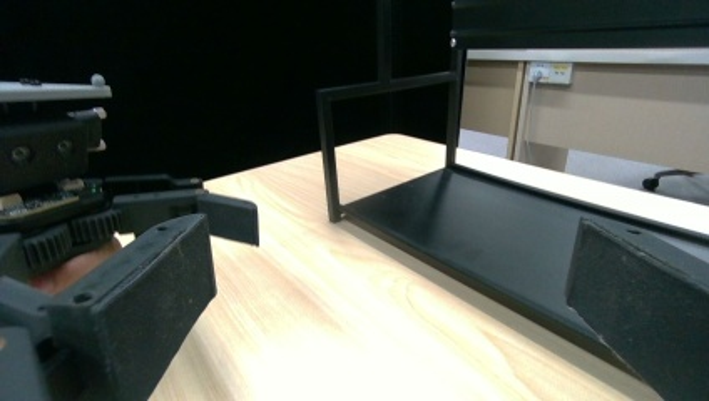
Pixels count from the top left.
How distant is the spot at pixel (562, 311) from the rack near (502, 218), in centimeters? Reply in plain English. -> Straight-line distance, the rack near (502, 218) to the spot at pixel (562, 311): 13.6 cm.
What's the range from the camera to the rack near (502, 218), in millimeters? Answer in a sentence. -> The distance between the lens and the rack near (502, 218) is 365 mm.
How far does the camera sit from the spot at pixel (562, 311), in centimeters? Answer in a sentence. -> The z-distance from the camera to the spot at pixel (562, 311) is 24.2 cm.
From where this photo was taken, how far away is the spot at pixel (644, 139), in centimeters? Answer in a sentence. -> From where the picture was taken, the spot at pixel (644, 139) is about 132.1 cm away.
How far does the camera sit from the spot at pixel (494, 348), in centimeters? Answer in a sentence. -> The distance between the lens and the spot at pixel (494, 348) is 23.2 cm.
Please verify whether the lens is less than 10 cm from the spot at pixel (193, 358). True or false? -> False
